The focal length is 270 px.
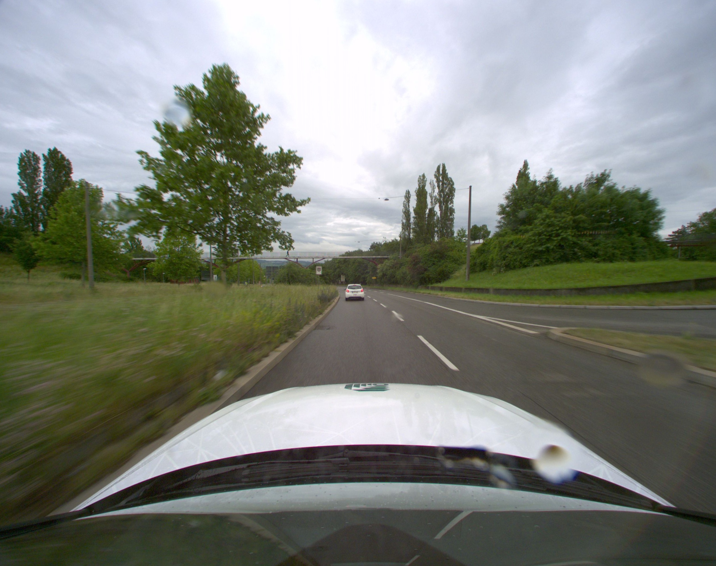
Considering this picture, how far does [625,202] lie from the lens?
71.4ft

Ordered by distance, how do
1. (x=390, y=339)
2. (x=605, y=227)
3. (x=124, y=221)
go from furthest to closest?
(x=605, y=227)
(x=124, y=221)
(x=390, y=339)

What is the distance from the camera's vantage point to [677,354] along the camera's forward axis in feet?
16.0

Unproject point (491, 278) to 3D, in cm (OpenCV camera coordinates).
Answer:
(1230, -27, 2575)

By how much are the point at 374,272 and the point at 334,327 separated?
68706mm

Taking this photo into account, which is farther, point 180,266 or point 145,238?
point 180,266

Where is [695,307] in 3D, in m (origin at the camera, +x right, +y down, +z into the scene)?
(13.90, 1.07, 11.21)

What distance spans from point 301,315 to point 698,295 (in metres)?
17.7

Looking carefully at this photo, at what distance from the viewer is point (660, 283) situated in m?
13.8

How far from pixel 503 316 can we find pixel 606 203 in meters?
19.2

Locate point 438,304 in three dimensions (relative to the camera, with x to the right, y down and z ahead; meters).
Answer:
(5.19, 1.53, 18.41)

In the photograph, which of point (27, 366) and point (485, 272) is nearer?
point (27, 366)

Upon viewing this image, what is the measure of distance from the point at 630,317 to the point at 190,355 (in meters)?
13.9

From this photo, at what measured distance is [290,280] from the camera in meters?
36.4

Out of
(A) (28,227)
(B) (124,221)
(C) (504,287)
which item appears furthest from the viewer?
(A) (28,227)

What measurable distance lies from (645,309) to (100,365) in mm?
17605

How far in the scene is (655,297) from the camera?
12976mm

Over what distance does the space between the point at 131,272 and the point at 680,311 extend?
327 ft

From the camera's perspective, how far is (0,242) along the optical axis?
48.0m

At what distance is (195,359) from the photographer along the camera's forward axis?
11.9 ft

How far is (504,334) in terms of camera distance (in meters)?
7.67

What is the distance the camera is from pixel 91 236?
2651 cm

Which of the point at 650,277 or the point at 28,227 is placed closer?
the point at 650,277
